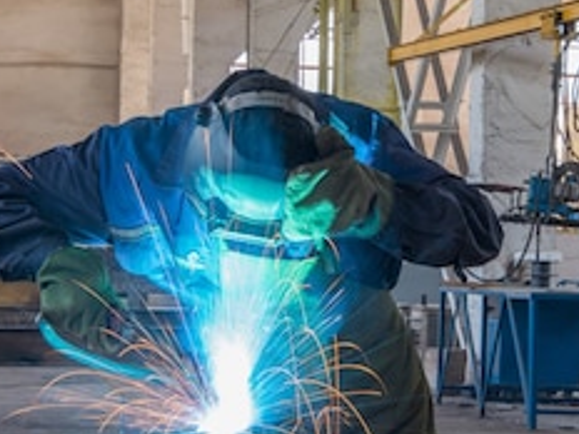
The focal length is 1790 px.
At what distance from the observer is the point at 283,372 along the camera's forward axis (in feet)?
13.6

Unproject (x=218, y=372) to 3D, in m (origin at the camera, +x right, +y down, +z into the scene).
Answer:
(-0.17, 0.37, 4.23)

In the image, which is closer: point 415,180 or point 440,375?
point 415,180

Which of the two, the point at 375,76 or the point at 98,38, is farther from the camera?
the point at 98,38

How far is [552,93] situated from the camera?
34.7 ft

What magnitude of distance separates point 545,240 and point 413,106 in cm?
296

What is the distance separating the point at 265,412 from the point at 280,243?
59 cm

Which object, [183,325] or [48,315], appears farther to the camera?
[183,325]

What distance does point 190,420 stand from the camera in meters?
4.40

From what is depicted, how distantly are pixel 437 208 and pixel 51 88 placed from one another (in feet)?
70.1

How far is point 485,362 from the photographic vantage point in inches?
398

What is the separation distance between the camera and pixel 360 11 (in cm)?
1431

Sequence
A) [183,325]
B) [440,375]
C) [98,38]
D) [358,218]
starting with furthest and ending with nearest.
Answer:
[98,38] > [440,375] > [183,325] > [358,218]

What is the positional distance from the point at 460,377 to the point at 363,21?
4.08 metres

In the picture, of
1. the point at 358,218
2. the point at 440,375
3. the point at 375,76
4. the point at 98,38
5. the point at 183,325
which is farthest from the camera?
the point at 98,38

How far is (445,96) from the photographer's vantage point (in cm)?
1328

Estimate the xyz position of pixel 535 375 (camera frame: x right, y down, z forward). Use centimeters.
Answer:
(130, 84, 943)

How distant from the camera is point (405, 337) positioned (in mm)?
3999

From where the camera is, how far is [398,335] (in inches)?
157

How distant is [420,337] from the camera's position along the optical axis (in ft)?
41.4

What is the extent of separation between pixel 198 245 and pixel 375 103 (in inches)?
414

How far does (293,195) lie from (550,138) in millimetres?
7412

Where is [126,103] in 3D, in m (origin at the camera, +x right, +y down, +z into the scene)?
(-2.23, -1.55, 24.52)
